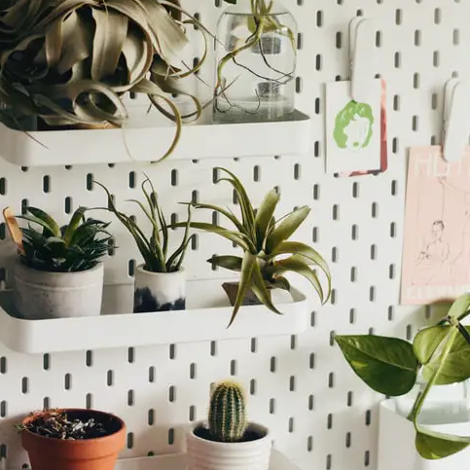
Would the white card with green logo seen at (352, 128) make it through a 0.03 meters-wide passage? True or false? false
